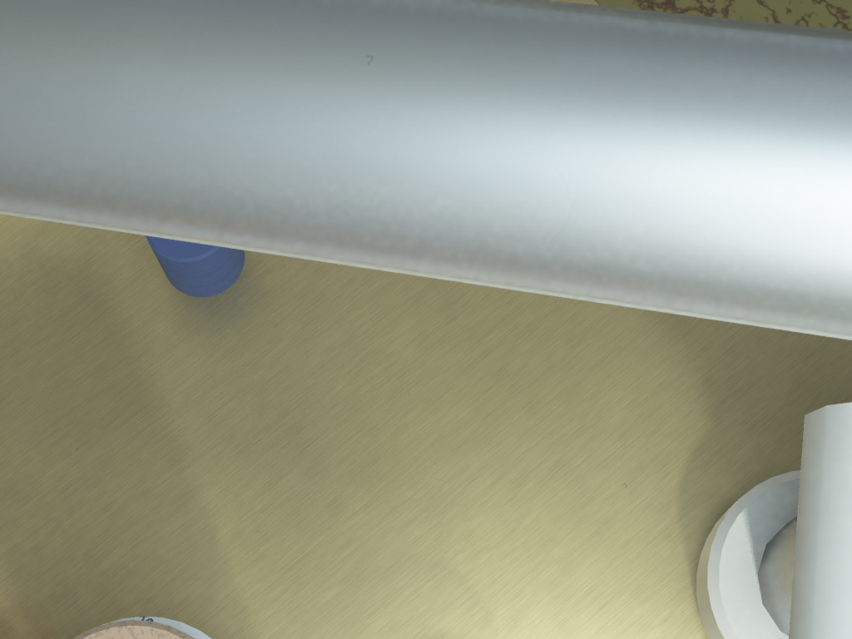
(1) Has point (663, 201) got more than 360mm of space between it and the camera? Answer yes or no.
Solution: no
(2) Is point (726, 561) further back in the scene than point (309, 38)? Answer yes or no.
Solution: yes
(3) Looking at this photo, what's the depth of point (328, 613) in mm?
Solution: 628mm
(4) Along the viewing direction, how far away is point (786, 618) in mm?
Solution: 573mm
